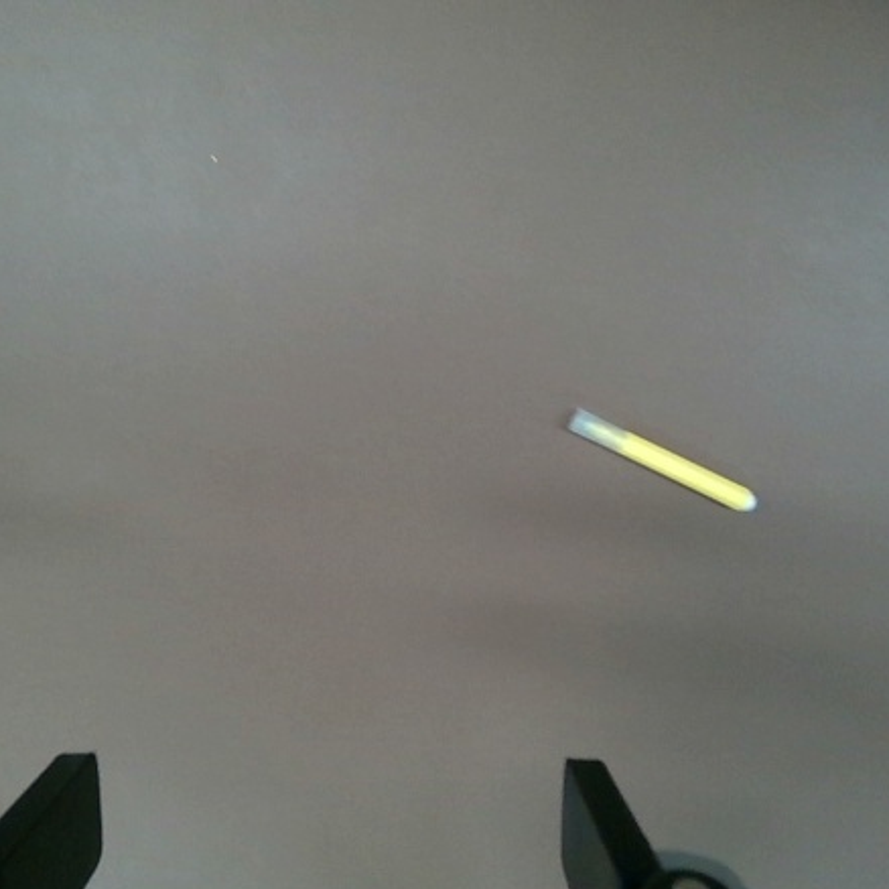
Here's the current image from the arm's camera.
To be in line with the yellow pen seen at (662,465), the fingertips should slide 192 mm right.
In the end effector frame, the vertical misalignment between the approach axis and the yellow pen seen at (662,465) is 35 mm up.
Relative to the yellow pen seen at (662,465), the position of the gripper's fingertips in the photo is lower.
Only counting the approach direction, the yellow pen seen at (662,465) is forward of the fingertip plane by 357 mm.
